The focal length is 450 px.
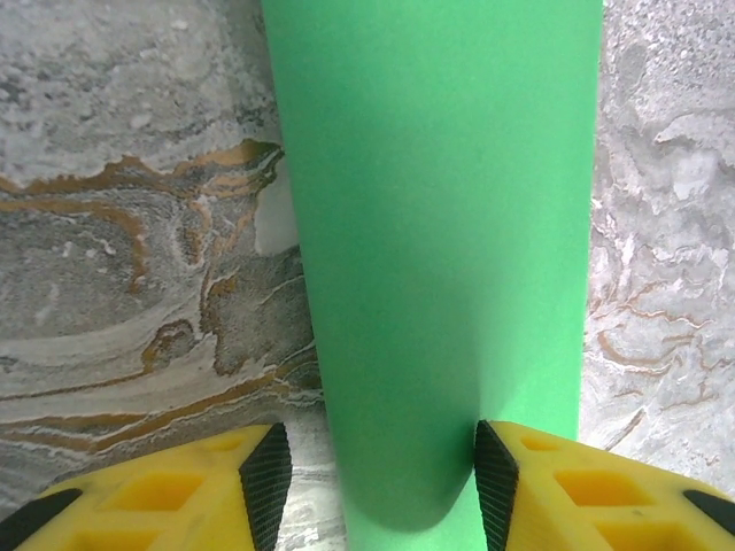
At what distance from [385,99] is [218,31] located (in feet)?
0.094

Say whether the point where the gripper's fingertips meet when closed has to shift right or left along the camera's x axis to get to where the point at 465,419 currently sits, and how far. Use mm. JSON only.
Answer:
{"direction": "right", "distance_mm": 20}

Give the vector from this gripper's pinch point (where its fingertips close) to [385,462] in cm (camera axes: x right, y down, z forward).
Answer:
(0.1, 0.6, 0.7)

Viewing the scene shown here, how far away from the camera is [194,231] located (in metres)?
0.075

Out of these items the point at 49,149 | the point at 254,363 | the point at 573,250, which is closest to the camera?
the point at 49,149

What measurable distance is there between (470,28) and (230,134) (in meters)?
0.049

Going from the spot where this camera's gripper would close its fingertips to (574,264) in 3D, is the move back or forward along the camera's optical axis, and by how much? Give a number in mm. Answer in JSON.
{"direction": "forward", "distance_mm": 30}

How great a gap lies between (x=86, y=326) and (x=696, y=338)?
201mm

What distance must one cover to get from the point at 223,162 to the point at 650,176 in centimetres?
12.3

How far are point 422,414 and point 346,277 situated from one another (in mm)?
36

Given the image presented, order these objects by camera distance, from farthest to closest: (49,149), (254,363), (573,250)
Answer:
(573,250), (254,363), (49,149)

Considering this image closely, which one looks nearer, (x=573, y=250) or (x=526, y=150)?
(x=526, y=150)

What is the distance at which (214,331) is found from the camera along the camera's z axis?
0.265 feet

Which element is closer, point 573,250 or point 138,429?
point 138,429

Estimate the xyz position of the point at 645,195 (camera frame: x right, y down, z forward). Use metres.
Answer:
(0.082, -0.024, 0.135)

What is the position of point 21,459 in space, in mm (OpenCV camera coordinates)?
(-56, 29, 71)

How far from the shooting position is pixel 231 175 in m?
0.076

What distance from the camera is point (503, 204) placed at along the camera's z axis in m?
0.098

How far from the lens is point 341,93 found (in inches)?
3.02

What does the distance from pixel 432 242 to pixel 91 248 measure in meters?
0.059

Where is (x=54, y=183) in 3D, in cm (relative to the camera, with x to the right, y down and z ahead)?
(-4.6, -1.3, 6.4)

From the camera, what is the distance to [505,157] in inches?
3.76

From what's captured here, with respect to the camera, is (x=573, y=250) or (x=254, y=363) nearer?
(x=254, y=363)

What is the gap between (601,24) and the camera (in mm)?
108

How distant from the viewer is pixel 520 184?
100 millimetres

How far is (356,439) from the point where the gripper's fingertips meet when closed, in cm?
0.7

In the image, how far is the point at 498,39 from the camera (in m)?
0.088
